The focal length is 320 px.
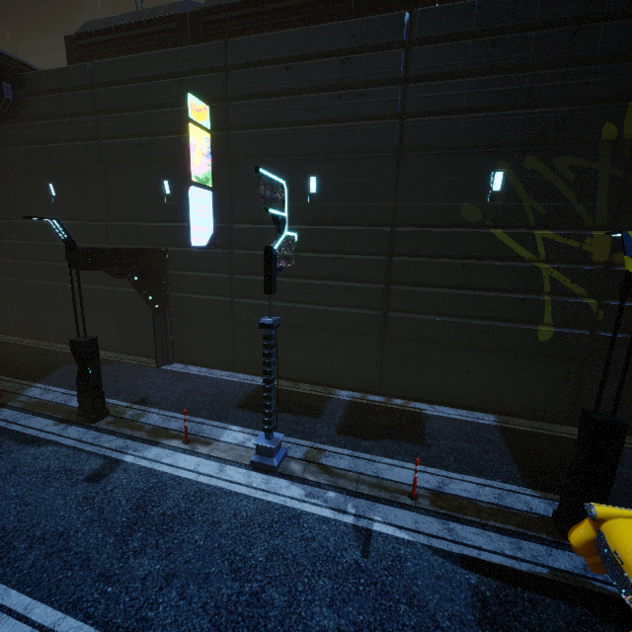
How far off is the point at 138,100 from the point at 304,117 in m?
6.74

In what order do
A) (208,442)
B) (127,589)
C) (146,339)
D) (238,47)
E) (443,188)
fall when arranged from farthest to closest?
1. (146,339)
2. (238,47)
3. (443,188)
4. (208,442)
5. (127,589)

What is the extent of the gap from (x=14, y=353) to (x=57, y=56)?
32.2 metres

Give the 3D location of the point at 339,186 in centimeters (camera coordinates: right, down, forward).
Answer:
(78, -438, 1066)

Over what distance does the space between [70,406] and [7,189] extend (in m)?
12.3

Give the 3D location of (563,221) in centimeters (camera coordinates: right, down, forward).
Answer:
(711, -271, 908)

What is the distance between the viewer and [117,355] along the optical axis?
48.0ft

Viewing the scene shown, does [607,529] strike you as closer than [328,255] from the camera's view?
Yes

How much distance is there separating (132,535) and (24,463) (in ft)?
13.0

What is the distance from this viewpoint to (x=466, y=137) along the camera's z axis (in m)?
9.18

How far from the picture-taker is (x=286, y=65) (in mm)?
10211

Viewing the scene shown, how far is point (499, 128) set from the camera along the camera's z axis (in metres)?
8.91

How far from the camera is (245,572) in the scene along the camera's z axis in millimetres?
5137

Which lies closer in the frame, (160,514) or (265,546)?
(265,546)

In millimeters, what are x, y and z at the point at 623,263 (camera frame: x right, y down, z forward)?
(8525, -1464, 8758)

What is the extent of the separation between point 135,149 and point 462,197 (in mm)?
12231

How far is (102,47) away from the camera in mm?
12570

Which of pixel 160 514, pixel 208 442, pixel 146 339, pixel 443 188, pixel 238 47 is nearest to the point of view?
pixel 160 514

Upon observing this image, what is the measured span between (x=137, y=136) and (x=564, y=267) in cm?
1560

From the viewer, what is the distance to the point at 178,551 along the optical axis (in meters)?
5.44

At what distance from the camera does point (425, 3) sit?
9.50m

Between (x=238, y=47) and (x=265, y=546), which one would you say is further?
(x=238, y=47)

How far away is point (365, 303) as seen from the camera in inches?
432
